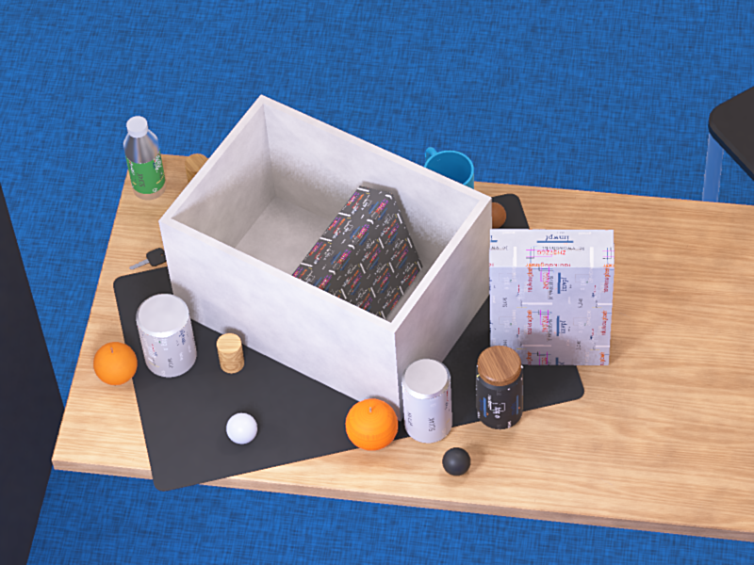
the key near (152, 258) depth (from camera) = 353 centimetres
camera depth of the jar near (499, 387) = 324 centimetres
camera depth of the ball near (456, 461) = 326 centimetres
the box near (364, 254) depth (from camera) = 335 centimetres
distance from camera to pixel (304, 178) = 350 centimetres
spatial distance the ball near (456, 461) to pixel (509, 383) = 13 centimetres
